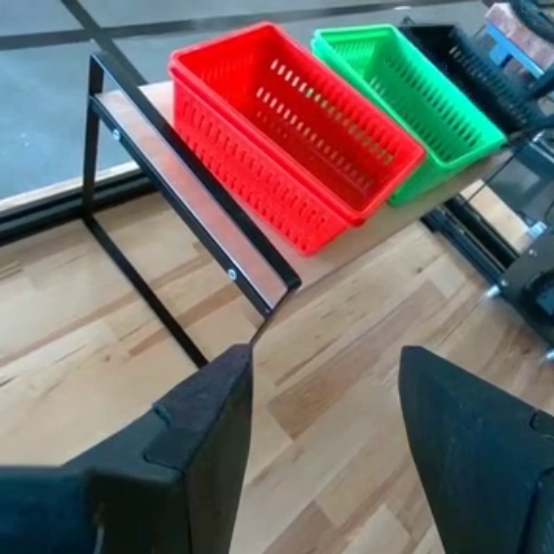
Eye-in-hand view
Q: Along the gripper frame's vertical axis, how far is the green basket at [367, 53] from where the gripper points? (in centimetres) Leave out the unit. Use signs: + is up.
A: +9.8
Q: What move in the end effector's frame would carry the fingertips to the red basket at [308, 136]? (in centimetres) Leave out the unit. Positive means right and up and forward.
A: [+0.2, +3.1, +28.1]
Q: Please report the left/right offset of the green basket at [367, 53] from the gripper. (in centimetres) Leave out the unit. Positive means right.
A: +6.0
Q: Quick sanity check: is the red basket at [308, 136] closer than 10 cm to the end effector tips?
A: no
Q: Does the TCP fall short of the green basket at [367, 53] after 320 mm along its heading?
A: yes
